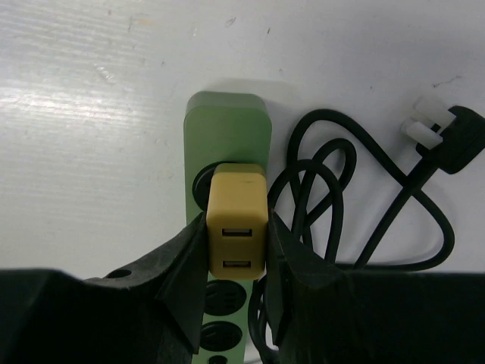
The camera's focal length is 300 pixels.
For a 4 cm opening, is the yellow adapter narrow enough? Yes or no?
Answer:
Yes.
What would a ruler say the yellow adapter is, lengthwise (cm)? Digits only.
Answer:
5.5
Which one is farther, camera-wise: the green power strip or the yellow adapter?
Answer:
green power strip
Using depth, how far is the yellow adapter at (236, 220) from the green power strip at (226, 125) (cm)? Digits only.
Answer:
5.2
